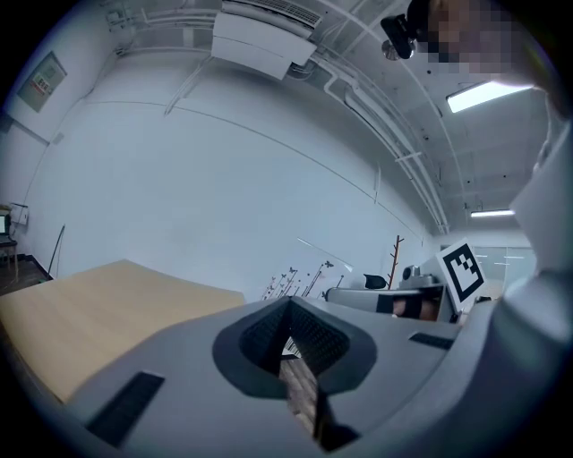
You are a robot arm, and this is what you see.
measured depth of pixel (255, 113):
104.1 cm.
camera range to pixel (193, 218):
86.0 cm.
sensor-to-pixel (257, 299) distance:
102.2 cm.
